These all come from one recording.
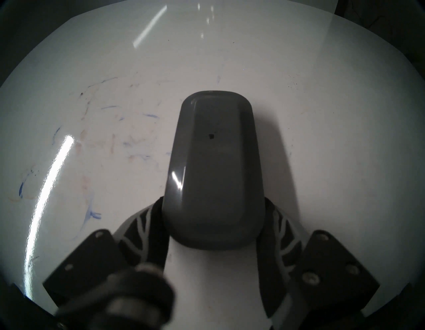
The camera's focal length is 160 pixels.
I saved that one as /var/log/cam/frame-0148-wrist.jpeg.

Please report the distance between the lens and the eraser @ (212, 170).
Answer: From where the picture was taken, the eraser @ (212, 170) is about 3.8 in away.
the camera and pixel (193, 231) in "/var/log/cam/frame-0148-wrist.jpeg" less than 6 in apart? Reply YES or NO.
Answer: YES
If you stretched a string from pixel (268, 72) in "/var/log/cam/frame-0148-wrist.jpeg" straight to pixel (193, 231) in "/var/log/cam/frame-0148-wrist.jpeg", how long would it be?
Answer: The vector from pixel (268, 72) in "/var/log/cam/frame-0148-wrist.jpeg" to pixel (193, 231) in "/var/log/cam/frame-0148-wrist.jpeg" has a length of 8.1 in.
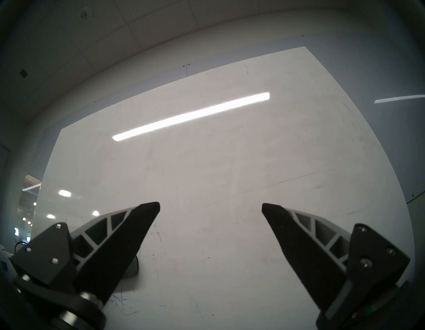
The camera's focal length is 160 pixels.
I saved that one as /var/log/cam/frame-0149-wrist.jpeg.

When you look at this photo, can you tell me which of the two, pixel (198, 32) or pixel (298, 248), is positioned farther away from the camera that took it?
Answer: When pixel (198, 32) and pixel (298, 248) are compared by camera distance, the farther is pixel (198, 32).
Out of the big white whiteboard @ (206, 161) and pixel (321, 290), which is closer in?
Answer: Weighing the big white whiteboard @ (206, 161) against pixel (321, 290) for camera distance, the nearer is pixel (321, 290).
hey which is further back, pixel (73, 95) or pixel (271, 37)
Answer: Between pixel (73, 95) and pixel (271, 37), the more distant from the lens is pixel (73, 95).
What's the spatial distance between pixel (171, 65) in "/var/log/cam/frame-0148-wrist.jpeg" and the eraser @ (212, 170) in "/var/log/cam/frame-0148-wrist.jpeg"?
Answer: The straight-line distance between pixel (171, 65) in "/var/log/cam/frame-0148-wrist.jpeg" and the eraser @ (212, 170) in "/var/log/cam/frame-0148-wrist.jpeg" is 7.0 in.
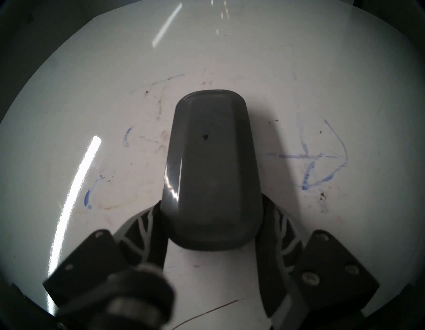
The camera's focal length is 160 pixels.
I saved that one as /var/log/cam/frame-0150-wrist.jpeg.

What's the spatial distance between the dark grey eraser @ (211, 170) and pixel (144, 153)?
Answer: Pixel (144, 153) lies at a distance from the dark grey eraser @ (211, 170) of about 3.2 in.
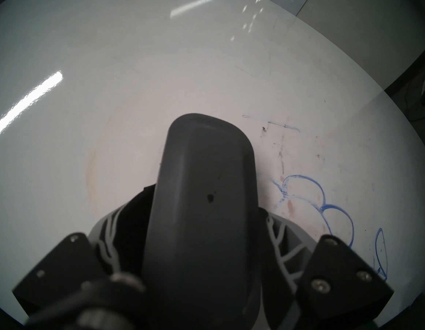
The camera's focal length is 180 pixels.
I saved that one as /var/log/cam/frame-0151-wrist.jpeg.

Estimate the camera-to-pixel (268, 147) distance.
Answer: Pixel (268, 147) is at a depth of 6.4 in.
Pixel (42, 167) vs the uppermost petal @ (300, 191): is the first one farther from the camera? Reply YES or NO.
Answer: NO
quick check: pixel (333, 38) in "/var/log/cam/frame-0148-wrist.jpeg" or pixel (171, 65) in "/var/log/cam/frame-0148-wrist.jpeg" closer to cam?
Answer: Looking at pixel (333, 38) in "/var/log/cam/frame-0148-wrist.jpeg" and pixel (171, 65) in "/var/log/cam/frame-0148-wrist.jpeg", what sits nearer the lens is pixel (171, 65) in "/var/log/cam/frame-0148-wrist.jpeg".
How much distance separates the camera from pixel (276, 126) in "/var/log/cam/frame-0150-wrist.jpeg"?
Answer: The depth of pixel (276, 126) in "/var/log/cam/frame-0150-wrist.jpeg" is 5.6 in.
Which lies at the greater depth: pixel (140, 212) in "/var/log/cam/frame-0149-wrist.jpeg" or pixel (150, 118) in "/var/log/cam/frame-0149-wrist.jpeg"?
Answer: Of the two, pixel (140, 212) in "/var/log/cam/frame-0149-wrist.jpeg" and pixel (150, 118) in "/var/log/cam/frame-0149-wrist.jpeg", the farther is pixel (150, 118) in "/var/log/cam/frame-0149-wrist.jpeg".
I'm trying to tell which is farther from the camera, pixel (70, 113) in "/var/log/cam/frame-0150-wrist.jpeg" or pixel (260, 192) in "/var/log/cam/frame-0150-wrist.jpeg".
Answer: Depth comparison of pixel (70, 113) in "/var/log/cam/frame-0150-wrist.jpeg" and pixel (260, 192) in "/var/log/cam/frame-0150-wrist.jpeg": the farther is pixel (70, 113) in "/var/log/cam/frame-0150-wrist.jpeg".
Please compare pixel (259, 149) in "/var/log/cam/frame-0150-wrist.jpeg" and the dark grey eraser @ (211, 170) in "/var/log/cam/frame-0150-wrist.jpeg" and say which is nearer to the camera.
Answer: Comparing pixel (259, 149) in "/var/log/cam/frame-0150-wrist.jpeg" with the dark grey eraser @ (211, 170) in "/var/log/cam/frame-0150-wrist.jpeg", the nearer to the camera is the dark grey eraser @ (211, 170) in "/var/log/cam/frame-0150-wrist.jpeg".
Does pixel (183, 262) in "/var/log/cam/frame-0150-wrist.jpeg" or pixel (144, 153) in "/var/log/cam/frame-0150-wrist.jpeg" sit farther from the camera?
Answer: Between pixel (183, 262) in "/var/log/cam/frame-0150-wrist.jpeg" and pixel (144, 153) in "/var/log/cam/frame-0150-wrist.jpeg", the more distant from the lens is pixel (144, 153) in "/var/log/cam/frame-0150-wrist.jpeg".
